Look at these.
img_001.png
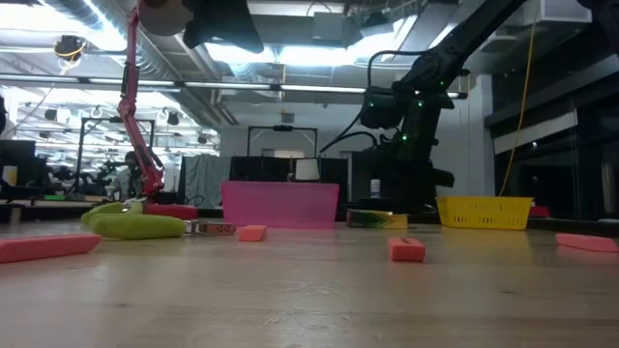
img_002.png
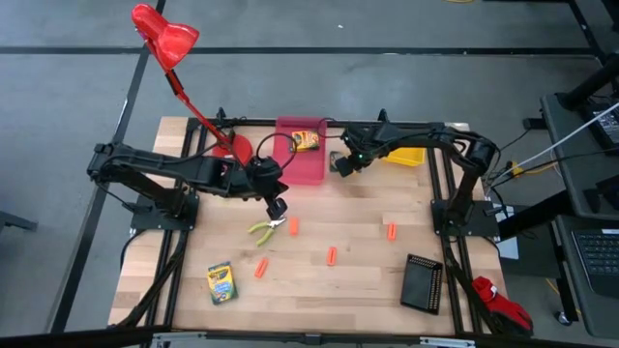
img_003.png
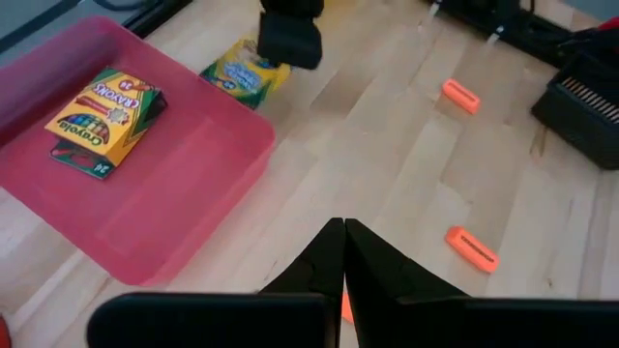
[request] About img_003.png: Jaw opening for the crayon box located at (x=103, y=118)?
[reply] 3.2 inches
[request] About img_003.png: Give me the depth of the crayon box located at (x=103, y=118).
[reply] 12.9 inches
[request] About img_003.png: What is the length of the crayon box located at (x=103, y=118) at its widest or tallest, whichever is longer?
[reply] 4.8 inches
